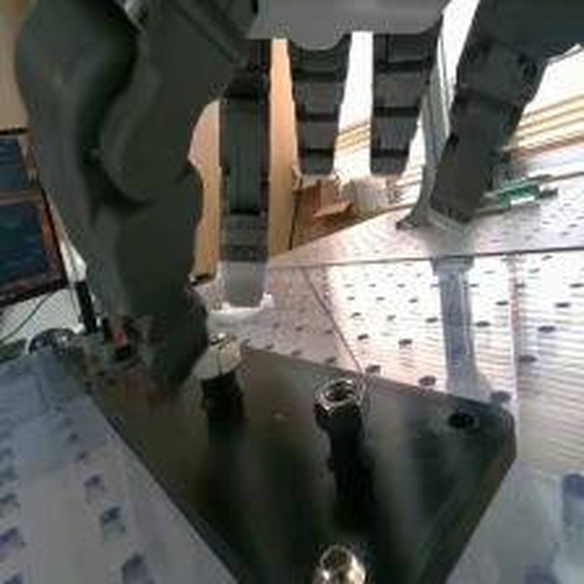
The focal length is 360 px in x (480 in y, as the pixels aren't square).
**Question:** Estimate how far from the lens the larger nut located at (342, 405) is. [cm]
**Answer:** 8.3cm

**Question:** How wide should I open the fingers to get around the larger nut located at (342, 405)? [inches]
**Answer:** 0.5in

